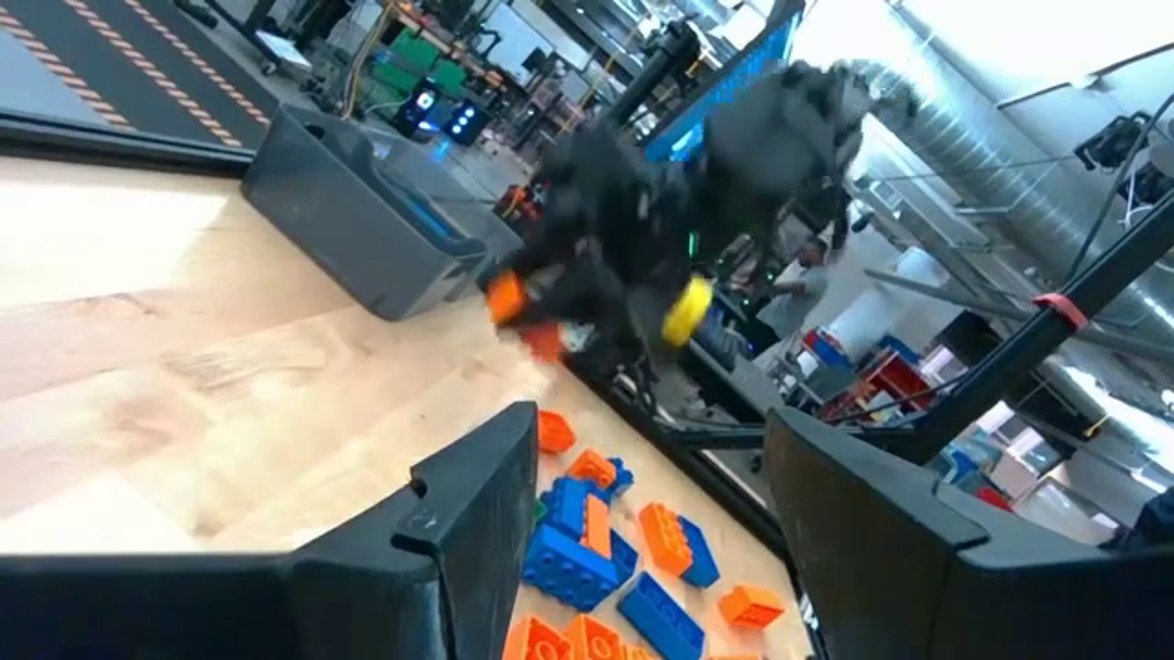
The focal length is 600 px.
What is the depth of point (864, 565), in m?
0.072
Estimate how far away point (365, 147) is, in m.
0.621
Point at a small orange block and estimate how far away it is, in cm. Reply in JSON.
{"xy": [753, 605], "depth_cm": 53.2}
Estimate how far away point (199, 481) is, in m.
0.271
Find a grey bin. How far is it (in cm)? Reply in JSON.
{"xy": [369, 228], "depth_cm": 49.8}
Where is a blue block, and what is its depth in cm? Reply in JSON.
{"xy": [569, 571], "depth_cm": 37.7}
